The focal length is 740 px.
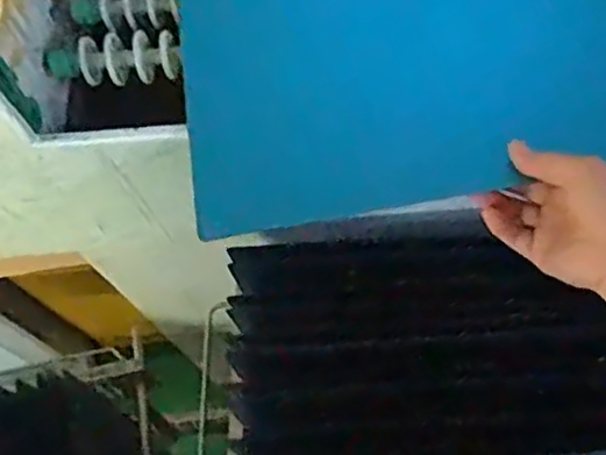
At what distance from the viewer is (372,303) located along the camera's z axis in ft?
2.366

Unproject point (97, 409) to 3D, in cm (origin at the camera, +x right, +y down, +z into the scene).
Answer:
(-26.0, 23.3, 96.5)

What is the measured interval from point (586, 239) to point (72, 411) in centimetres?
69.3

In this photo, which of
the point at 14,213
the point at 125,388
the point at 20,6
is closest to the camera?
the point at 20,6

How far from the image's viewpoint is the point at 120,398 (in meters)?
1.001

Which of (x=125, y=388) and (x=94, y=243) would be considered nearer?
(x=94, y=243)

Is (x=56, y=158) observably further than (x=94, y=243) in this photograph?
No

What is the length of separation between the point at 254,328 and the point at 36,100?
281 mm

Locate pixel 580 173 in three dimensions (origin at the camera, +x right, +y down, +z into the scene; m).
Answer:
(0.193, -0.037, 0.500)

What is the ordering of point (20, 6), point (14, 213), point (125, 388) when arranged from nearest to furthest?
point (20, 6)
point (14, 213)
point (125, 388)

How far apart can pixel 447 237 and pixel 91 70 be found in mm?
344

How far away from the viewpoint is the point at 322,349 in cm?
73.5

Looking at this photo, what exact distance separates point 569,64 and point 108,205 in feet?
1.649

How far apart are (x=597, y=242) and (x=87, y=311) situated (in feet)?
3.846

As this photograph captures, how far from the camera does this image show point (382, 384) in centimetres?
71.3

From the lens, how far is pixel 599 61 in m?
0.769

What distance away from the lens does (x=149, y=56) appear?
0.680 m

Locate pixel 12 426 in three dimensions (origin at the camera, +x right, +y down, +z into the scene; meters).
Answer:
(-0.349, 0.243, 0.925)

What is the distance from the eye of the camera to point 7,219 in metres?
0.746

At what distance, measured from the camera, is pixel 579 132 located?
0.801m

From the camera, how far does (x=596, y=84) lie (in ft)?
2.544

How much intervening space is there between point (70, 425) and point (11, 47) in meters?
0.493

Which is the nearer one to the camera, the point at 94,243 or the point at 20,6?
the point at 20,6
